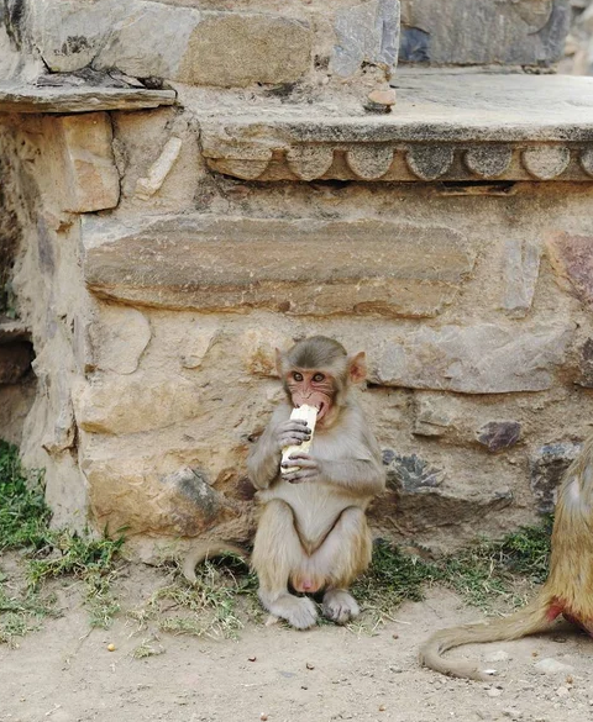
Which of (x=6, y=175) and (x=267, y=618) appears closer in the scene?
(x=267, y=618)

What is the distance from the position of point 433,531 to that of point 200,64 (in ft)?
7.14

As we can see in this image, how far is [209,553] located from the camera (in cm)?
510

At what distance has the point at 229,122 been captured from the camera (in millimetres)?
4676

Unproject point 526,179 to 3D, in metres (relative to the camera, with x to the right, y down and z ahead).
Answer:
(0.93, -0.73, 4.98)

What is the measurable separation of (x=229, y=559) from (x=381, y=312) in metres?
1.22

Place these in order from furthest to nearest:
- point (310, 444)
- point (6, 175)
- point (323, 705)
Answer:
1. point (6, 175)
2. point (310, 444)
3. point (323, 705)

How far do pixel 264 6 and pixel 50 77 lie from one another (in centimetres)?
88

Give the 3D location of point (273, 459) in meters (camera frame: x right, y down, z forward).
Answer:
(-0.09, 0.39, 4.89)

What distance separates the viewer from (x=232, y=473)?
203 inches

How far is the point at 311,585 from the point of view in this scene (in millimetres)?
5058

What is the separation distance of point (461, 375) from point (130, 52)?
73.3 inches

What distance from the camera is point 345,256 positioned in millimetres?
4985

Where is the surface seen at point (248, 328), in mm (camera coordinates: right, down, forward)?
(-194, -131, 5047)

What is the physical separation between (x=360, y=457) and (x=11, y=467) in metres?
1.89

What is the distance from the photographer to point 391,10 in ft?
16.3

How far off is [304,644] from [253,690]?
45 centimetres

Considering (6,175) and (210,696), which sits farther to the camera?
(6,175)

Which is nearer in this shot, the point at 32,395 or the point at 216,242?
the point at 216,242

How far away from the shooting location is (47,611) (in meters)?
4.83

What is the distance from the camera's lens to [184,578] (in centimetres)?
500

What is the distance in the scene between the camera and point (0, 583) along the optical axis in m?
4.99

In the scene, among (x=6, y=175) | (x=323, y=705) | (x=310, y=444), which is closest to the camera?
(x=323, y=705)
